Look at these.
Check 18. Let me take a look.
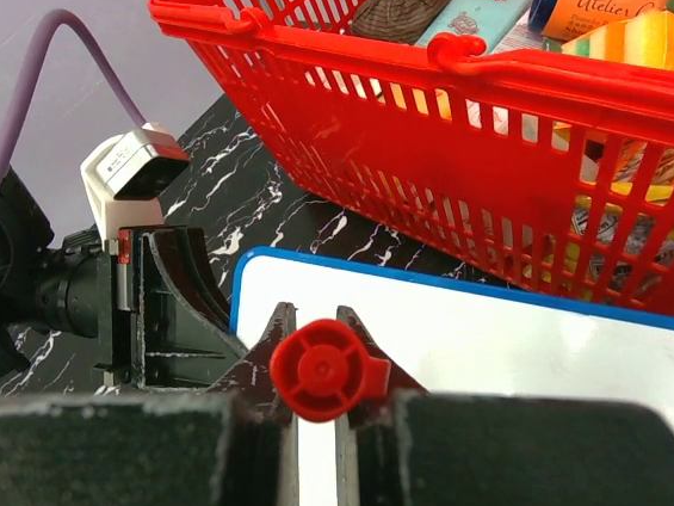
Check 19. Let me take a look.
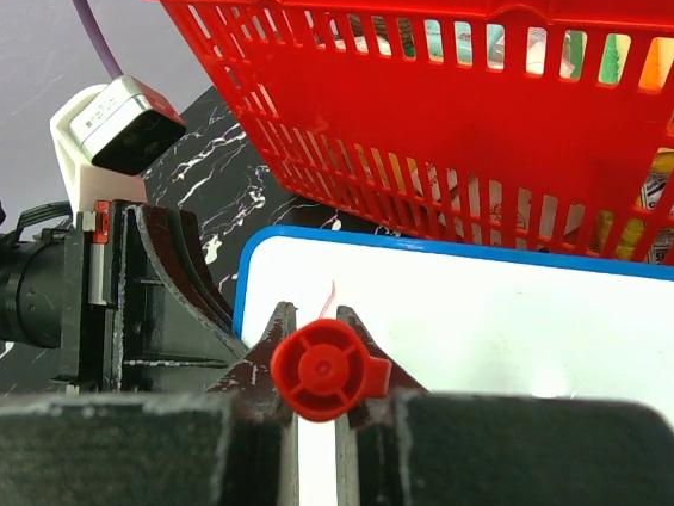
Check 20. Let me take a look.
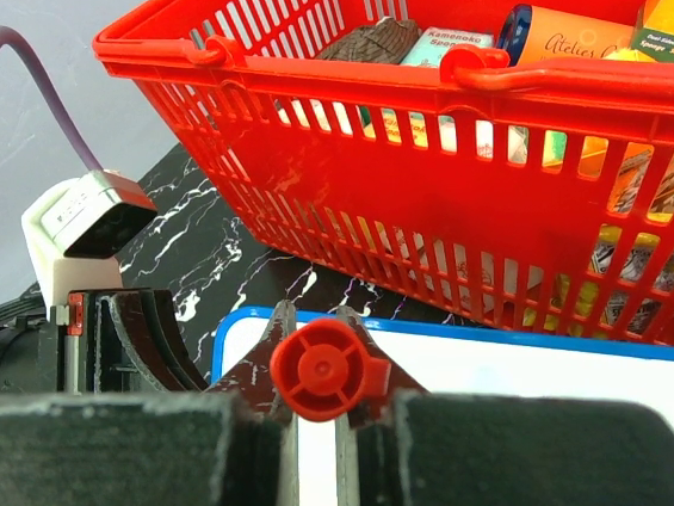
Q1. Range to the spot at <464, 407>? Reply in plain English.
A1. Maybe 0.038 m.

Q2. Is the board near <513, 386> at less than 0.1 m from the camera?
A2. No

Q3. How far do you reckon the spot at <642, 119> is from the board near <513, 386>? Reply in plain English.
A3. Close to 0.113 m.

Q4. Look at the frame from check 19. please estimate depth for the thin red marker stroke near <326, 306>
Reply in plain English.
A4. Around 0.218 m.

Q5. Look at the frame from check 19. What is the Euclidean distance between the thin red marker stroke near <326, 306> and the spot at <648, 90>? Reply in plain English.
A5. About 0.160 m.

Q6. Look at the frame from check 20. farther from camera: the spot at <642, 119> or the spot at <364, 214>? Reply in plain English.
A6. The spot at <364, 214>, I'd say.

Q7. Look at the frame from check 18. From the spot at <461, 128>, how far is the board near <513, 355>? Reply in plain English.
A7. Close to 0.125 m.

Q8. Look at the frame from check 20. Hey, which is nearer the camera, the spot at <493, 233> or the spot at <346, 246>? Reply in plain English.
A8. the spot at <493, 233>

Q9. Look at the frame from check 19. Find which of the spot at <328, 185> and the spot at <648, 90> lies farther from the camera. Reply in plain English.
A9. It's the spot at <328, 185>.

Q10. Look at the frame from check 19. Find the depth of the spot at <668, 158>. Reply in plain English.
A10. I'd estimate 0.214 m.

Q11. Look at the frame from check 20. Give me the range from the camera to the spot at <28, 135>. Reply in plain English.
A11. 0.557 m from the camera.

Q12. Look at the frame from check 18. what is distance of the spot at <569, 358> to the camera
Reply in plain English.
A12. I'd say 0.221 m.

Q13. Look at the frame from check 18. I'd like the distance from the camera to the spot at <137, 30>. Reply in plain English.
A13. The camera is 0.632 m from the spot at <137, 30>.

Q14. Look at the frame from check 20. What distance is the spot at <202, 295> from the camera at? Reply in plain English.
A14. Somewhere near 0.477 m.

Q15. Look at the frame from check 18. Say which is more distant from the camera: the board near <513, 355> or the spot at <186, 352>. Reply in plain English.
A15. The spot at <186, 352>.

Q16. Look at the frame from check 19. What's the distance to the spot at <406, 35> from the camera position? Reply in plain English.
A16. 0.250 m.

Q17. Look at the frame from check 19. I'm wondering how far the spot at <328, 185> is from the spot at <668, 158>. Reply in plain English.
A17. Somewhere around 0.256 m.

